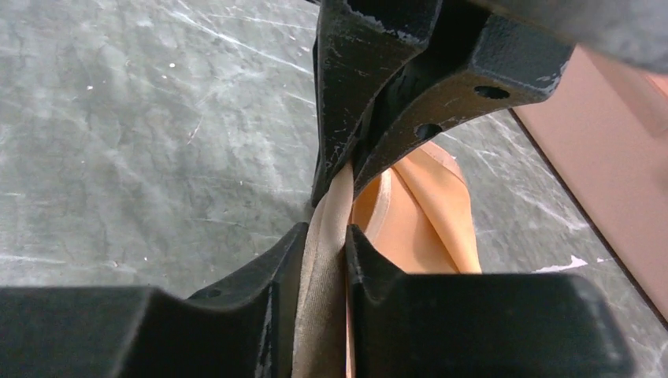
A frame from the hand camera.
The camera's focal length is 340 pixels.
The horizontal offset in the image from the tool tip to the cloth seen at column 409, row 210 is 4.6 centimetres to the right.
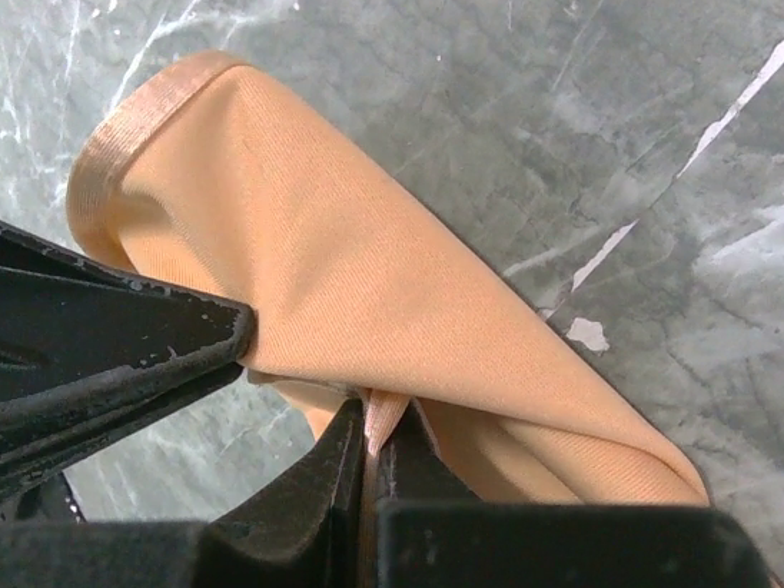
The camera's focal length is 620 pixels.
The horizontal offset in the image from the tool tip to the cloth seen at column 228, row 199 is 2.8 centimetres to the left.
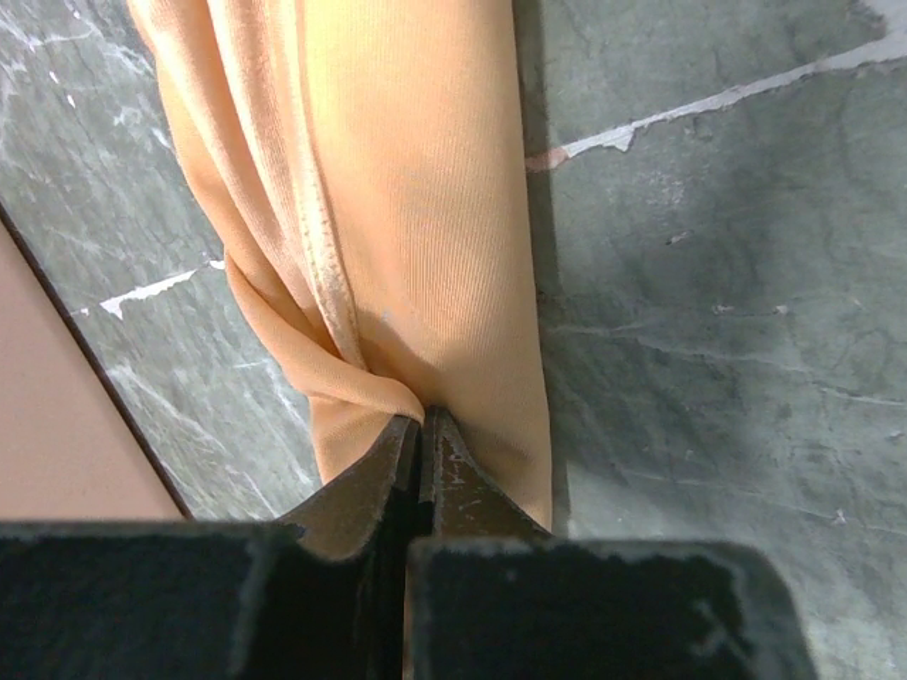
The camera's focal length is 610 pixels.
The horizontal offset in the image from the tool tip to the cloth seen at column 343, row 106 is 1.4 centimetres to the left.
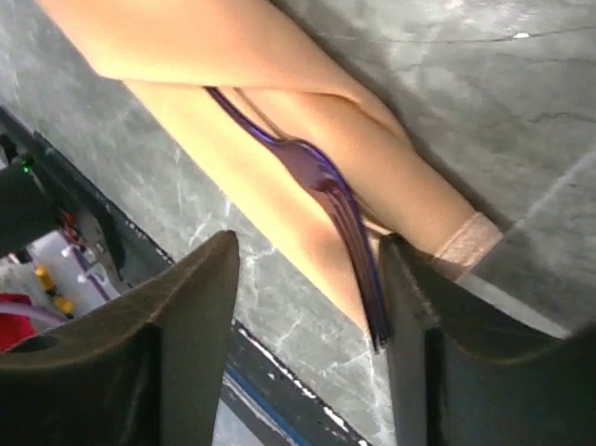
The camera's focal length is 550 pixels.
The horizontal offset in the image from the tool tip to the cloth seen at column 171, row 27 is 3.9 centimetres to the left.
